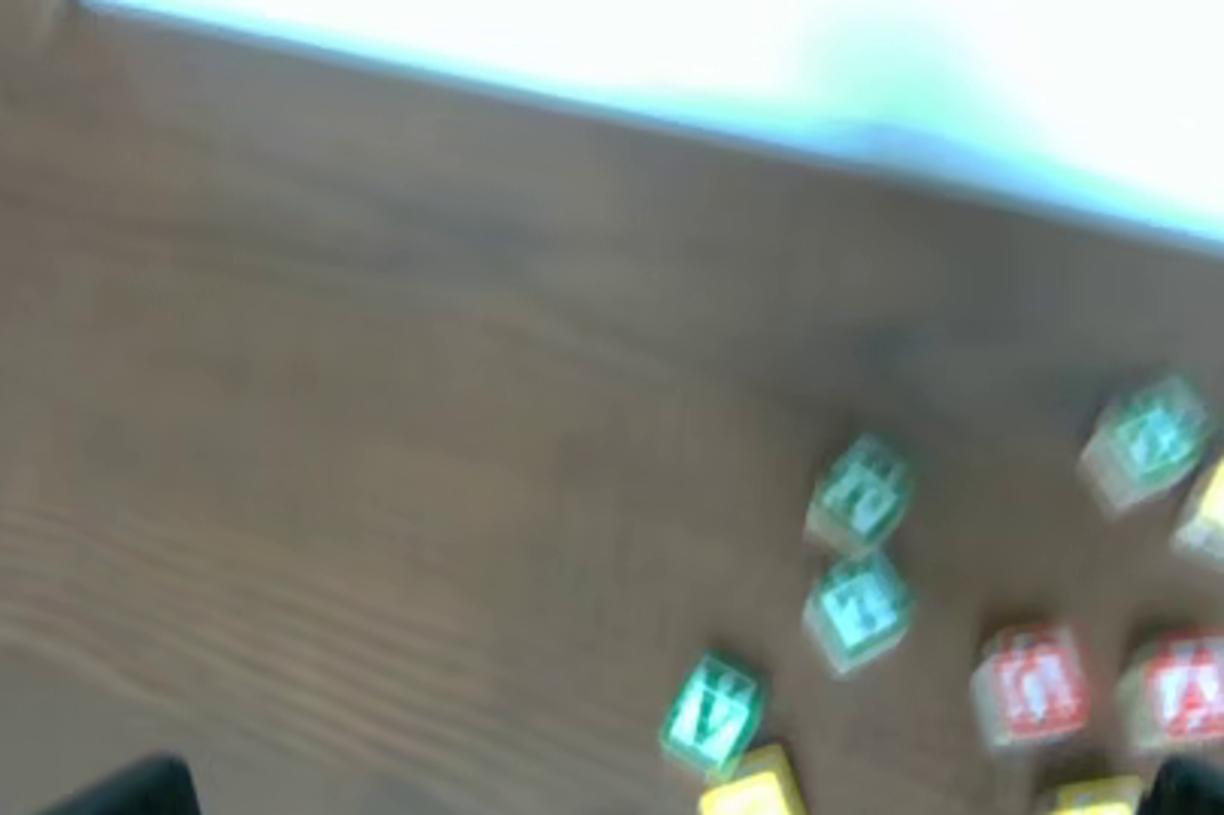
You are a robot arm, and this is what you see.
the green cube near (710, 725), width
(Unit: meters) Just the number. 0.032
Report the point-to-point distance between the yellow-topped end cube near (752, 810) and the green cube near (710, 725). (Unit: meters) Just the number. 0.034
